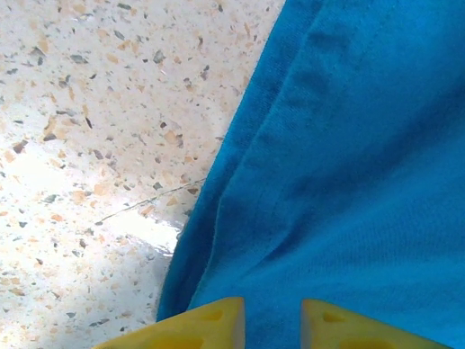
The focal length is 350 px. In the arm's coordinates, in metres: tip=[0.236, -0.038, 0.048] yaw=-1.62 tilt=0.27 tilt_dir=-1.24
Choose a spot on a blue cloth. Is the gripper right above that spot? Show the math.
Blue cloth: pixel (380, 184)
Spot straight below the gripper: (247, 248)
Offset right in the picture ≈ 0.050 m
Offset up in the picture ≈ 0.019 m
Picture right, in the arm's axes = (cos(yaw), sin(yaw)) = (cos(-1.62), sin(-1.62)) = (-0.049, -0.999)
Picture up, in the arm's axes = (-sin(yaw), cos(yaw)) = (0.999, -0.049)
Move = offset right × picture right + offset up × picture up = 0.050 × (-0.049, -0.999) + 0.019 × (0.999, -0.049) = (0.017, -0.051) m
Goal = tip + move = (0.236, -0.038) + (0.017, -0.051) = (0.253, -0.089) m
Distance to move = √(0.017² + (-0.051)²) = 0.054 m
Lined up (within 0.02 m)? 0.054 ≥ 0.02, so no
